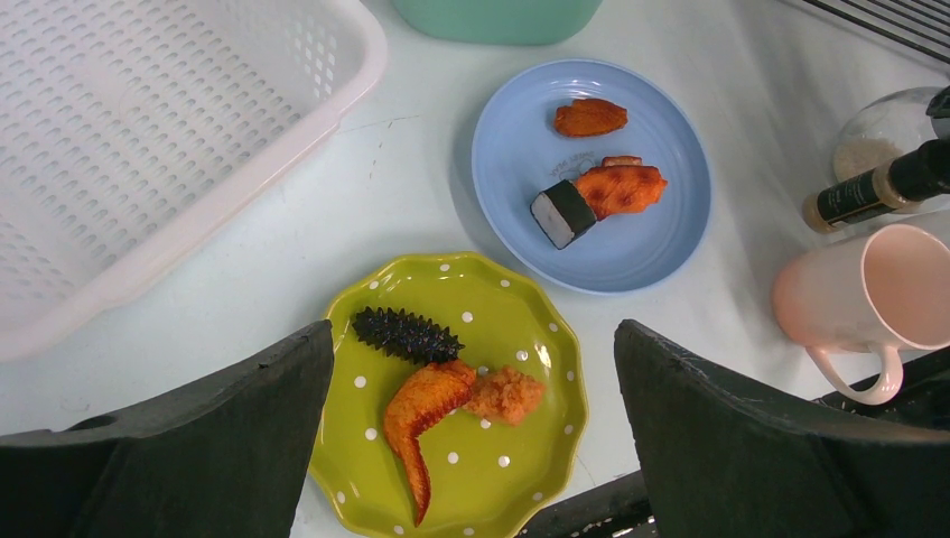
<question>How far to the side of the end effector does the green plate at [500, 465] lie, in inches?</question>
<answer>right by 0.6</answer>
<question>Left or right of the claw is the bottle at [909, 179]?</question>
<answer>right</answer>
<question>Could you estimate how far the green plate is from the camera, in inches? Number only.</question>
<answer>12.9</answer>
